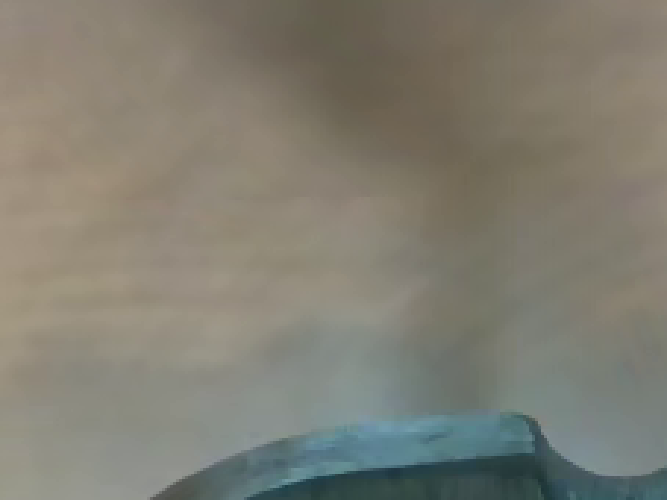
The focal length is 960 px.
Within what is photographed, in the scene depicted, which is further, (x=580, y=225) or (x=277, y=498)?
(x=580, y=225)

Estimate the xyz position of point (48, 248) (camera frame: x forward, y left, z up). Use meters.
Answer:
(0.305, 0.086, 0.000)

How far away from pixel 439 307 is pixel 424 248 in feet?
0.060

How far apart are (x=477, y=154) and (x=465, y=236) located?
25 mm

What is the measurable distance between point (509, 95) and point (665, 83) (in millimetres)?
47

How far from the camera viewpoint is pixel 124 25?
0.307 m

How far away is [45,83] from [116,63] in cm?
2.3

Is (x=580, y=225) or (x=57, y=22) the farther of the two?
(x=57, y=22)

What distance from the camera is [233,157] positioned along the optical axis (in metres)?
0.300

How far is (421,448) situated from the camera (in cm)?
7.9

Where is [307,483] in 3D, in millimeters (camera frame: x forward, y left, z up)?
(80, 2, -20)

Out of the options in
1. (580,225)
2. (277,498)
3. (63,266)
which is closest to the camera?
(277,498)

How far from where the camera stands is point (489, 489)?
76mm

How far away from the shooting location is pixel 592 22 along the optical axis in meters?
0.288

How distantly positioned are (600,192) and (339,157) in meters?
0.080

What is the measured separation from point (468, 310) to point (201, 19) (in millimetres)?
120

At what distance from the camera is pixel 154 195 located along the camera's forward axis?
30.2cm

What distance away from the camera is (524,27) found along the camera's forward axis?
291 millimetres

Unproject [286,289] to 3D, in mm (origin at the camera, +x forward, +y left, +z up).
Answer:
(295, 14, -13)

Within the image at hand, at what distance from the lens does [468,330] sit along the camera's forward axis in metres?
0.287

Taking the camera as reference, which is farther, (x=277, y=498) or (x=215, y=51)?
(x=215, y=51)

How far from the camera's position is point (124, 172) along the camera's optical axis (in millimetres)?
304

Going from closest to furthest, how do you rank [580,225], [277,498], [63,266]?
[277,498]
[580,225]
[63,266]
